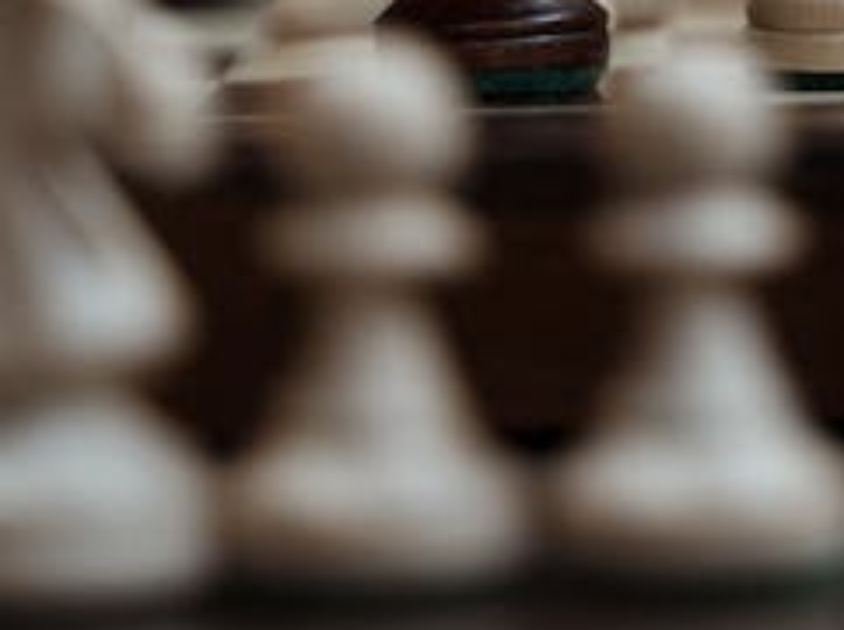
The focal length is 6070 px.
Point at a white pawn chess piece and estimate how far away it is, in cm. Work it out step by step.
Position in the image: (376, 344)
Edge pixels: (369, 43), (376, 589)
Size in the image = √((376 − 369)² + (589 − 43)²) = 546 px
Real size ≈ 4.0 cm
Depth = focal length × real size ÷ size in the image = 6070 × 4.0 ÷ 546 = 44.5 cm
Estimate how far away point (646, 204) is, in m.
0.452
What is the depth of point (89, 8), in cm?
43.7
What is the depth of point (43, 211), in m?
0.447
